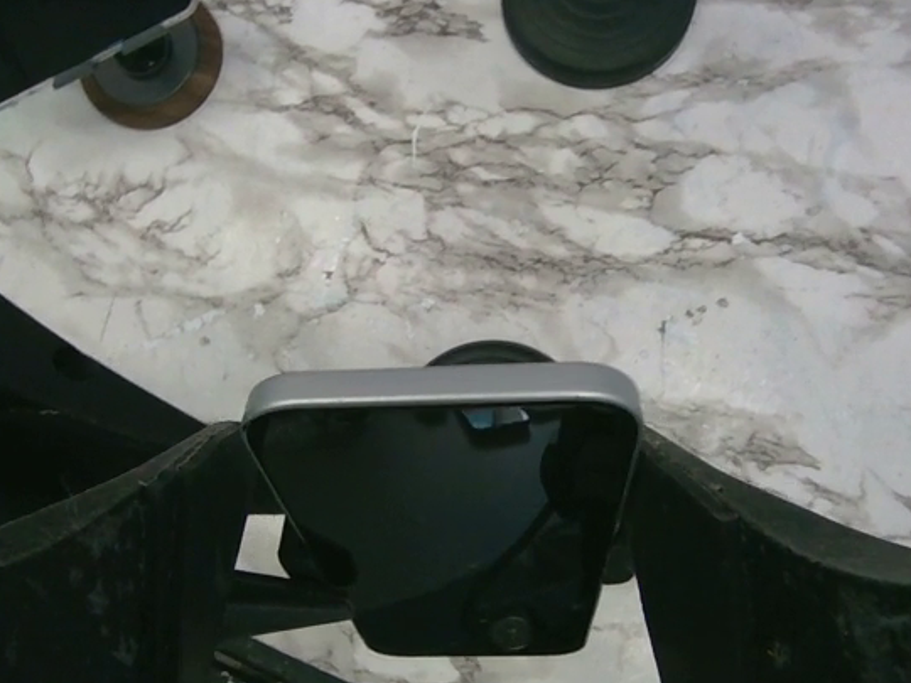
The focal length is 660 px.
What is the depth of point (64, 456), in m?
0.15
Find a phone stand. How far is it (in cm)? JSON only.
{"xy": [598, 14], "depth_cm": 37.0}
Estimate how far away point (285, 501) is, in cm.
14.5
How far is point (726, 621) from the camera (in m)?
0.09
